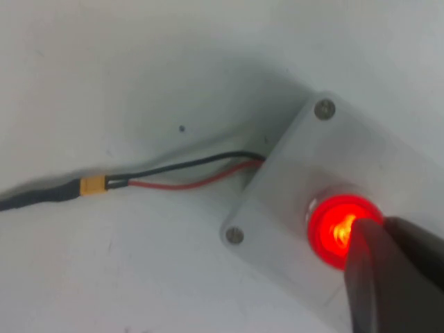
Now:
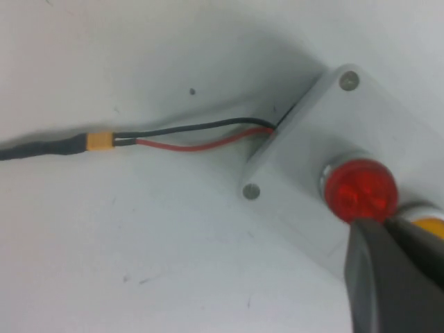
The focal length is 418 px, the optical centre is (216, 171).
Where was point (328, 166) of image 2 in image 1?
[313, 202]
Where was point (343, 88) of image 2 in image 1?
[318, 117]
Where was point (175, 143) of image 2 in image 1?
[167, 182]
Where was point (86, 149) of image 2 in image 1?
[80, 194]
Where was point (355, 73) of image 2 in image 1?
[330, 101]
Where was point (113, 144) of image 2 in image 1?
[106, 187]
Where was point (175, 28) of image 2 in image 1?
[159, 67]
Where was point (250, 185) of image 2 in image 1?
[232, 228]
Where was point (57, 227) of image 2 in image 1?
[58, 275]
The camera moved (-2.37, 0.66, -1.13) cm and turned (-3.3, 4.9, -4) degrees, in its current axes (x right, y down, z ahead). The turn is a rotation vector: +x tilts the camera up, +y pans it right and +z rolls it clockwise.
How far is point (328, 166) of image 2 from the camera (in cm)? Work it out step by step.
In image 1: (313, 202)
Lens distortion: small
With the camera's turn undone = (313, 202) rotated by (3.3, -4.9, 4) degrees = (274, 183)
Parallax in x = 274 − 328 = -54 px
Pixels from centre = 274 − 216 = 58 px
Depth = (focal length × move right − pixels from centre × move ahead) ÷ parallax = (418 × (-2.37) − 58 × (-1.13)) ÷ (-54) = (-990.66 − (-65.54)) ÷ (-54) = -925.12 ÷ (-54) = 17.1 cm
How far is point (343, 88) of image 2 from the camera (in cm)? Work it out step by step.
In image 1: (318, 117)
Lens distortion: small
With the camera's turn undone = (318, 117) rotated by (3.3, -4.9, 4) degrees = (286, 99)
Parallax in x = 286 − 343 = -57 px
Pixels from centre = 286 − 216 = 70 px
Depth = (focal length × move right − pixels from centre × move ahead) ÷ parallax = (418 × (-2.37) − 70 × (-1.13)) ÷ (-57) = (-990.66 − (-79.1)) ÷ (-57) = -911.56 ÷ (-57) = 16.0 cm
